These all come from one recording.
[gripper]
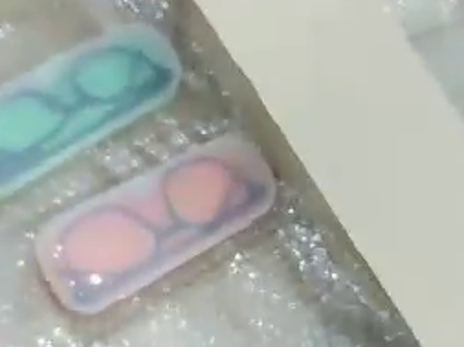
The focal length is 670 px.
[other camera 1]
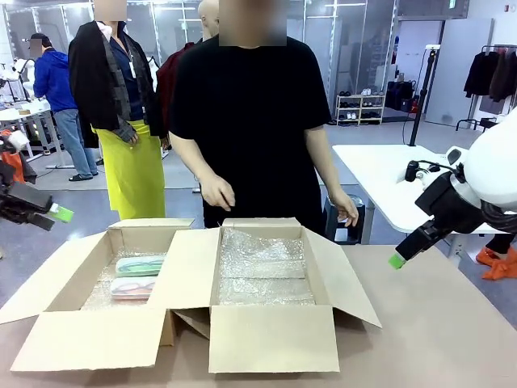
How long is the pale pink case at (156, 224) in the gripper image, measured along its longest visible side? 16.5 cm
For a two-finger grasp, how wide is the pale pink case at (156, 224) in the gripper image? 6.6 cm
